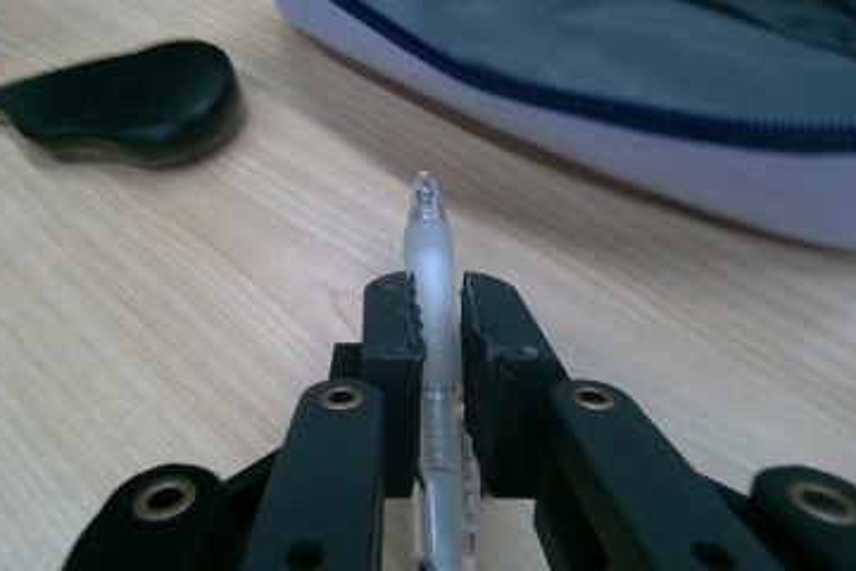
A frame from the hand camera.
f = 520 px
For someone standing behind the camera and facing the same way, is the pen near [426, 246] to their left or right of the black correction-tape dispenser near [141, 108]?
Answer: right
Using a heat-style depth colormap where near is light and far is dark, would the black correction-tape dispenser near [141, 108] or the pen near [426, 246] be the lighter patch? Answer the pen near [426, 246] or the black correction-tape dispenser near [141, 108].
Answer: the pen
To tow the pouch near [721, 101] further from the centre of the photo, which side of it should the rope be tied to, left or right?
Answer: right
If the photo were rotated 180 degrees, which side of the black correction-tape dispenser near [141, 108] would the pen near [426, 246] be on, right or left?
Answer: left
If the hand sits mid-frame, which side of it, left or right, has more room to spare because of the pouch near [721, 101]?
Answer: left
